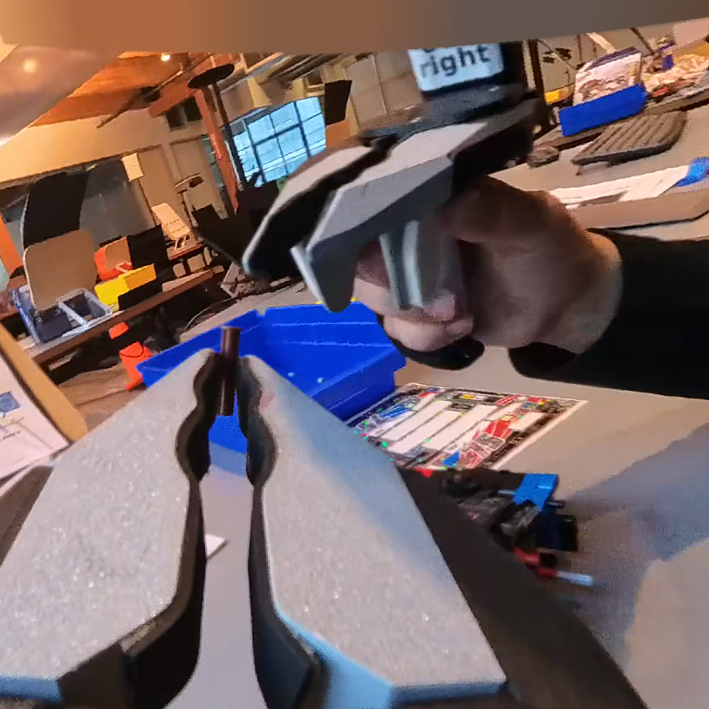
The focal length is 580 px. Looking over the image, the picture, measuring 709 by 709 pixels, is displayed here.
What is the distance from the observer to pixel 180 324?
2.613 meters

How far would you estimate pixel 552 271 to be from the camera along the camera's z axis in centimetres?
30.5

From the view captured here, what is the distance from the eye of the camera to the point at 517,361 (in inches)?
14.97

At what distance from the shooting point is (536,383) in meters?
0.599

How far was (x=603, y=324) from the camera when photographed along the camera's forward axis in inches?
13.30

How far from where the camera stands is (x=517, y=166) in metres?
1.682

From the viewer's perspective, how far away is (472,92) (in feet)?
0.971

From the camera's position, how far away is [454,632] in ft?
0.232
